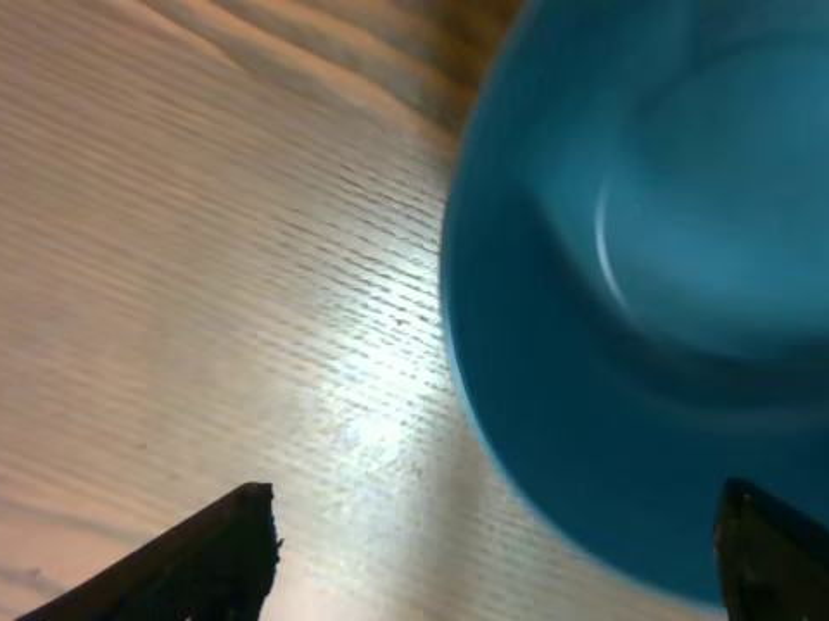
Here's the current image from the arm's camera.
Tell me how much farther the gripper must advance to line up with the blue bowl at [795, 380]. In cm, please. about 7.1 centimetres
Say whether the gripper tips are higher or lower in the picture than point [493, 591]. higher
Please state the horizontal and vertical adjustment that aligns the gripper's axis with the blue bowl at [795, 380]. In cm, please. right: 9.5 centimetres / down: 2.0 centimetres
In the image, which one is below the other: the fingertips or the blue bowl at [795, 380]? the fingertips
